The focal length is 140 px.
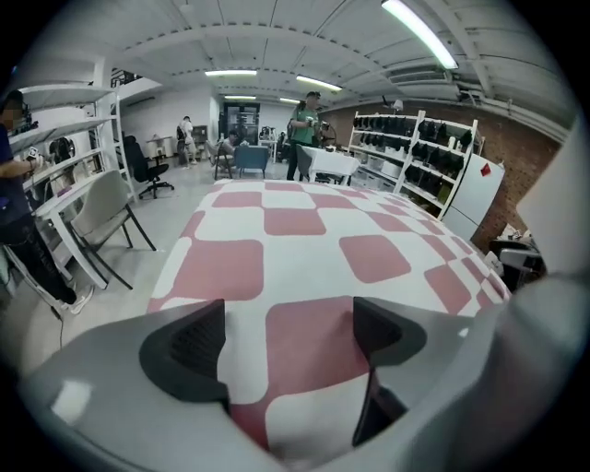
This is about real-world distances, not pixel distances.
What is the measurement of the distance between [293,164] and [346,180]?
1031mm

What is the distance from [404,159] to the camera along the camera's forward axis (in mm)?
1979

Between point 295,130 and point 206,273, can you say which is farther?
point 295,130

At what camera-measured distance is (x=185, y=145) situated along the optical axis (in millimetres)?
3366

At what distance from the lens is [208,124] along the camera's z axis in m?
3.780

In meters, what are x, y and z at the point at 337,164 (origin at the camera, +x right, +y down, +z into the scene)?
(0.596, -0.857, 1.604)

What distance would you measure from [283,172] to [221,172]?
60.04 inches

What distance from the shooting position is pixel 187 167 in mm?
3409

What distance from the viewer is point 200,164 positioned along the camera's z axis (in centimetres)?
371.4

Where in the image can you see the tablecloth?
[304, 230]

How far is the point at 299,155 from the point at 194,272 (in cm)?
199.3

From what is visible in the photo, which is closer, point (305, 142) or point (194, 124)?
point (305, 142)

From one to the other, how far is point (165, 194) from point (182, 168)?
2236 mm

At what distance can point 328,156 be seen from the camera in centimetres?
151.8

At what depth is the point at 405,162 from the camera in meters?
1.978

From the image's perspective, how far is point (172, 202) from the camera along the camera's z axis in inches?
67.64

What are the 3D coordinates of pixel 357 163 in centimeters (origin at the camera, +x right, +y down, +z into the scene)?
(88.1, -91.0, 162.7)

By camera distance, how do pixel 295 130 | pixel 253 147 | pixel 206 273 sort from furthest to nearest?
pixel 253 147 → pixel 295 130 → pixel 206 273
